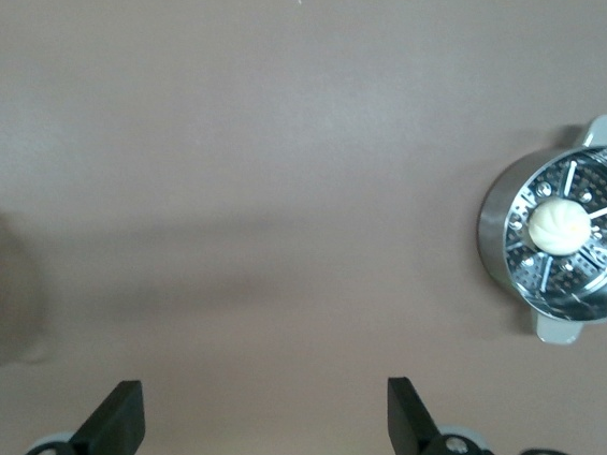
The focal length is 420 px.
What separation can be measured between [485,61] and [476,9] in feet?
0.228

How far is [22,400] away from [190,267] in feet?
1.155

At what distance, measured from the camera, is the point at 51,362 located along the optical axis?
630 millimetres

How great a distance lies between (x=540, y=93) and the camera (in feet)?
1.915

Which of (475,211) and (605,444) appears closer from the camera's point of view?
(475,211)

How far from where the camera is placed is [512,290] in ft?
1.911

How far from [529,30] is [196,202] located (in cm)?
51.7

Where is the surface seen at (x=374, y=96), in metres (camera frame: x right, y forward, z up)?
(0.098, 0.579, 0.182)

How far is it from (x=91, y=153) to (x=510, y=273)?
620mm

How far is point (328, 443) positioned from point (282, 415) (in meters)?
0.090

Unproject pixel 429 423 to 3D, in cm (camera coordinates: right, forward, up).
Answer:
(3.5, 11.7, -5.5)

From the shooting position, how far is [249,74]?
571mm

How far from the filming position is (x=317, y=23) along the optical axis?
56.2cm

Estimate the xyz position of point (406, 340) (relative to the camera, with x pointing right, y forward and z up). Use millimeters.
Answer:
(158, 639, -174)

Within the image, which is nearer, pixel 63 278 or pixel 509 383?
pixel 63 278

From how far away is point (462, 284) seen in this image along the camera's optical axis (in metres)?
0.627

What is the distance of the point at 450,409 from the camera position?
2.163 feet

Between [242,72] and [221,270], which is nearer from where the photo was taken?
[242,72]

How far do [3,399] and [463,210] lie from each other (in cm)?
76.5

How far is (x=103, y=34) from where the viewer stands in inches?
21.93

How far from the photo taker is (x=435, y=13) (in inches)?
22.14
